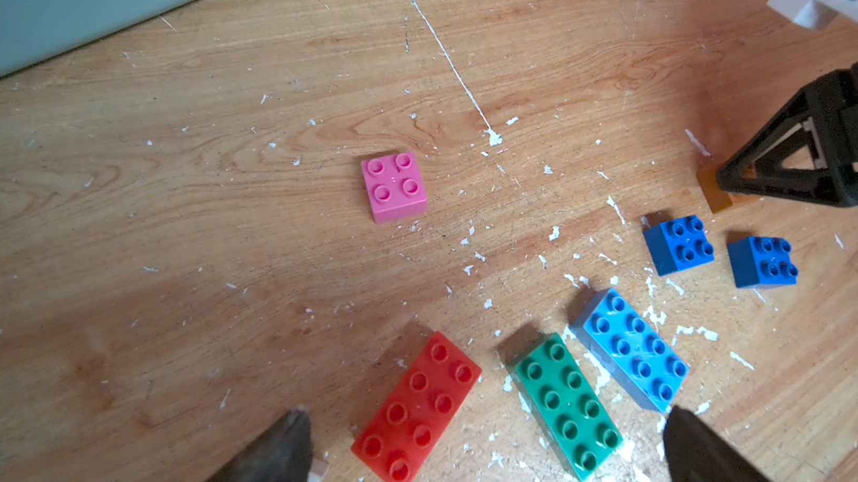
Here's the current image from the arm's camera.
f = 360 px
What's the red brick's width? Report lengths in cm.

3.2 centimetres

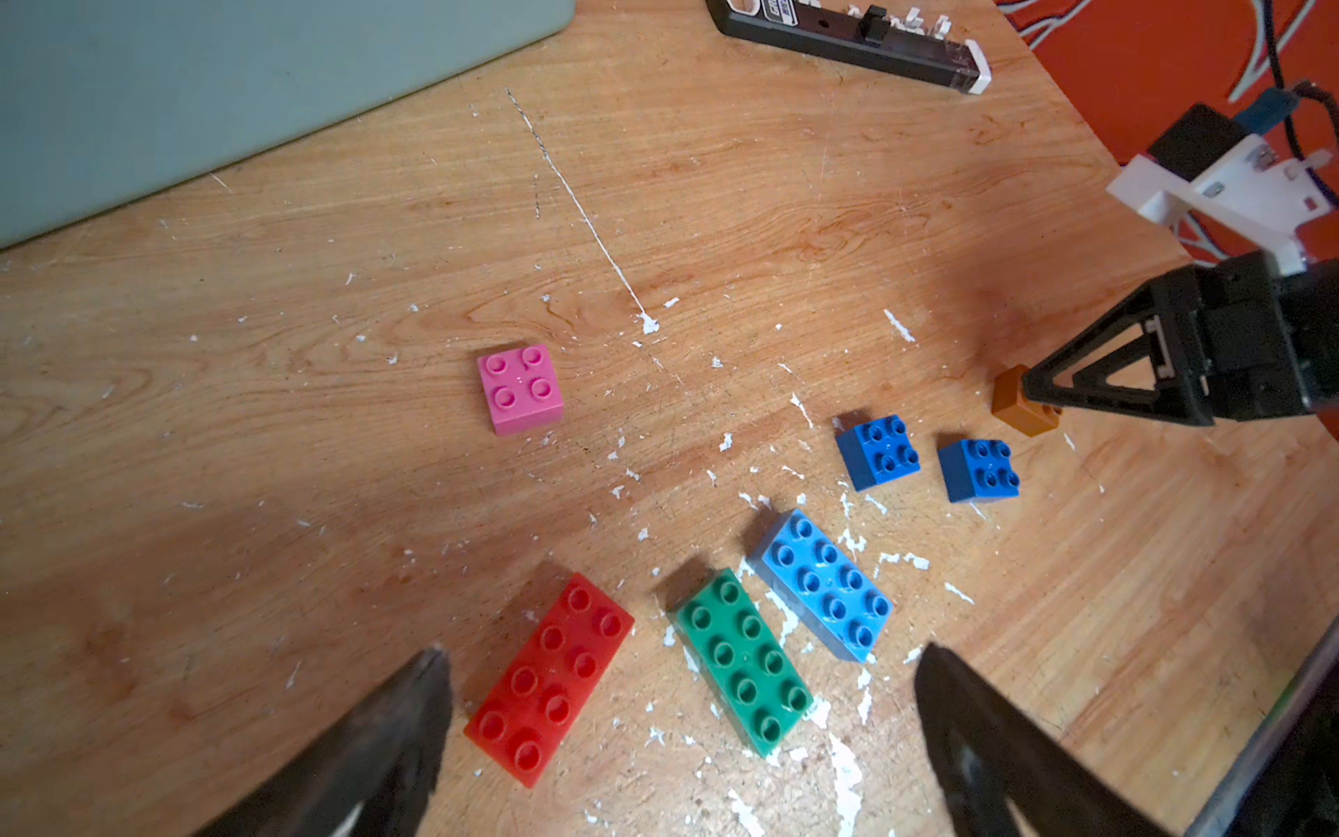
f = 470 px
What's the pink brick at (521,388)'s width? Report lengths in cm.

3.2 centimetres

